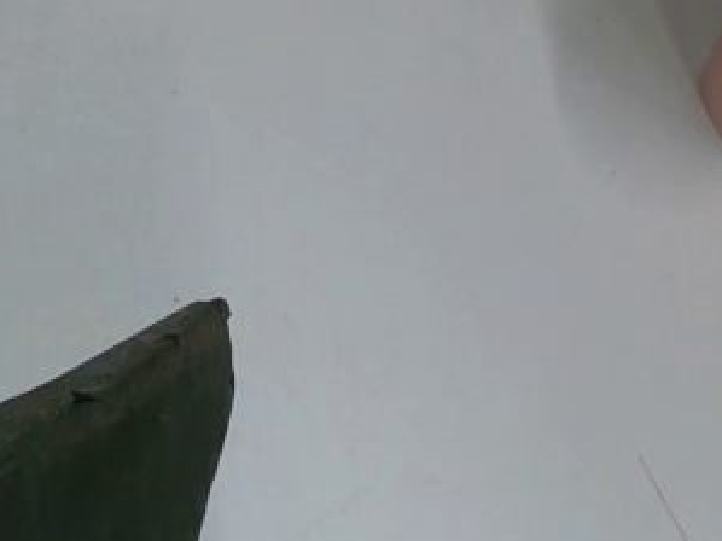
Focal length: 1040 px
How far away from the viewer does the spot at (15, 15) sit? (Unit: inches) ~13.4 inches
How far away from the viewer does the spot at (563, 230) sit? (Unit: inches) ~13.8 inches
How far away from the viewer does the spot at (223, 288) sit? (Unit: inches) ~13.5 inches
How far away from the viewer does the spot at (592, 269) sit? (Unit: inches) ~13.8 inches
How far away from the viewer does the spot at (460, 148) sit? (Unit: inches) ~13.8 inches
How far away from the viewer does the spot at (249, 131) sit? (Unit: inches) ~13.6 inches
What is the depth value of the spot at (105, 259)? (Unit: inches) ~13.4 inches
